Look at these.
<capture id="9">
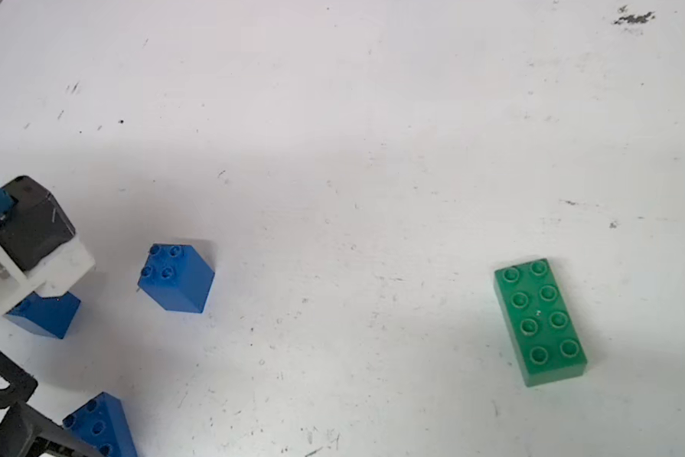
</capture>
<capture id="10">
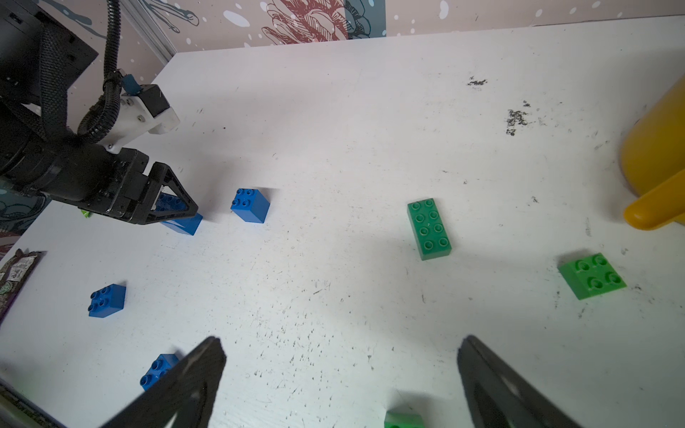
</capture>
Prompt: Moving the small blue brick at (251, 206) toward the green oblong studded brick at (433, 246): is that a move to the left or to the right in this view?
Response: right

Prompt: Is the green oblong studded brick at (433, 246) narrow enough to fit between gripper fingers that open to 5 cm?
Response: yes

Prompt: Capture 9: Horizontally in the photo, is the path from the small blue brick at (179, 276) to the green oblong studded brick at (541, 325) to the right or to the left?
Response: right

